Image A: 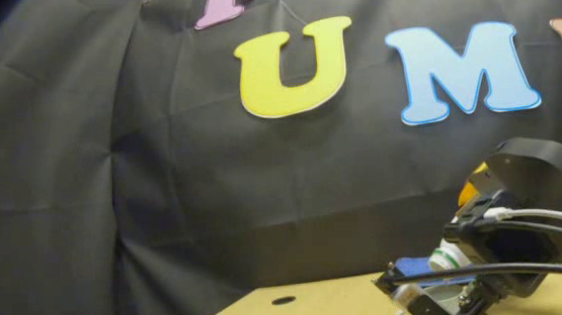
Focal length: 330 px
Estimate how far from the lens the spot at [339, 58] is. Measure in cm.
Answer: 85.6
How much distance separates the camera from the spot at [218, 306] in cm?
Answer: 89.4
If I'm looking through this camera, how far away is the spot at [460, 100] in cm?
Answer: 71.0
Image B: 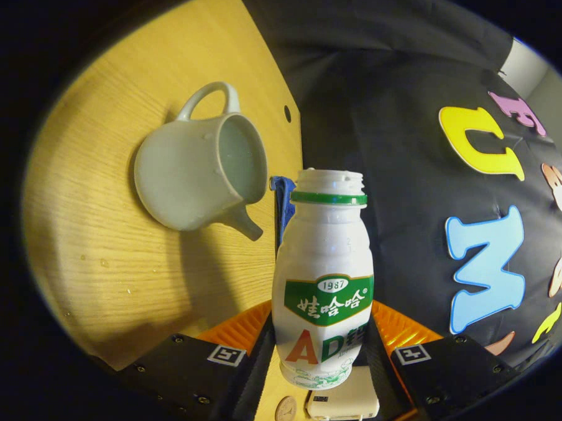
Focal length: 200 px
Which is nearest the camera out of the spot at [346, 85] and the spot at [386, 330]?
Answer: spot at [386, 330]
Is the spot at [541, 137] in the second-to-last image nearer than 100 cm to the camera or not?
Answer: Yes.
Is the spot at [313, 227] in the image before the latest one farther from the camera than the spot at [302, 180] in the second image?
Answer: Yes.
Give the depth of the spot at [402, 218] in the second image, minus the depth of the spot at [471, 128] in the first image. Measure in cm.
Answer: -31.1
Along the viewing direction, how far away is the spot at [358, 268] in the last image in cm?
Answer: 7.8
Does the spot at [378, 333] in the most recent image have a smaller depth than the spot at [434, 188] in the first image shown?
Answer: Yes.
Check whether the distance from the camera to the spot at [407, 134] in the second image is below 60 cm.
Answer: Yes.
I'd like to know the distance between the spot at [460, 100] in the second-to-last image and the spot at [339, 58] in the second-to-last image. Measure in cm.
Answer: 35.2
